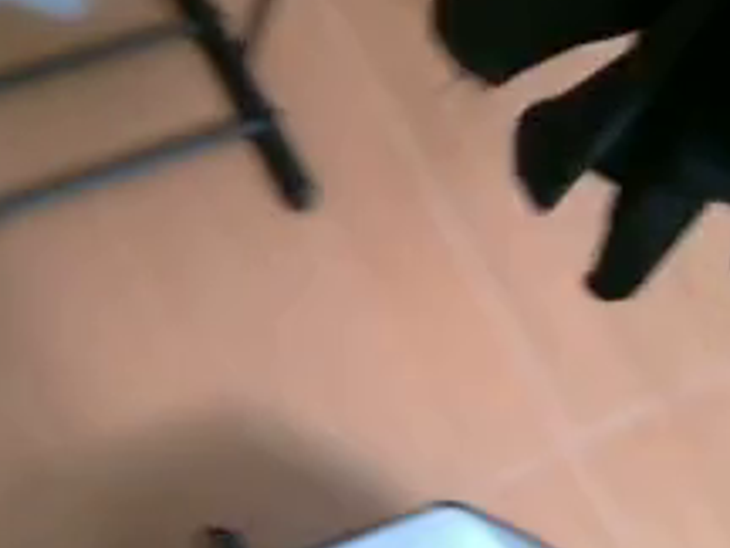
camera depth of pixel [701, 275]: 1.56 metres.
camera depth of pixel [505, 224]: 1.49 metres.
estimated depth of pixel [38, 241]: 1.28 metres.
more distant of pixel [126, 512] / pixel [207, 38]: Pixel [207, 38].
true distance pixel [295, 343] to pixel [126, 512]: 0.29 metres.
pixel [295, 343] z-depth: 1.33 metres.
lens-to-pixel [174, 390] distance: 1.26 metres.
